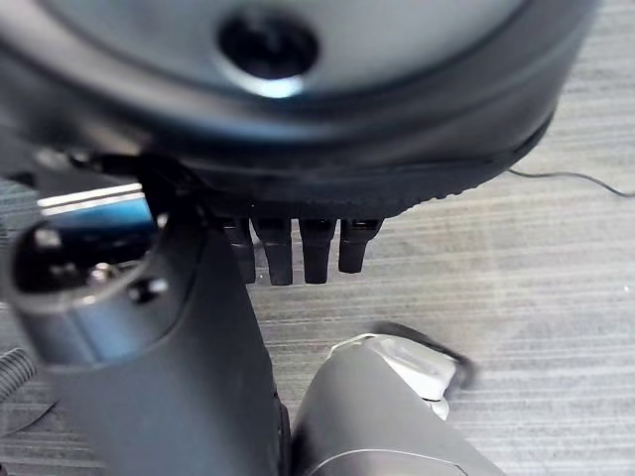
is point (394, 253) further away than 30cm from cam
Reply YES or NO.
YES
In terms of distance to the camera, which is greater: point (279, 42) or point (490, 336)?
Point (490, 336) is deeper.
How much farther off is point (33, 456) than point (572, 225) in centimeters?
The gap is 13.4cm.
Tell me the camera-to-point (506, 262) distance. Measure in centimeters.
That's 60.3cm.
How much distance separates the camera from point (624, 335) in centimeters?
Somewhere near 55.3cm.
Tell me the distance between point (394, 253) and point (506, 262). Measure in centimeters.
It comes to 21.8cm.
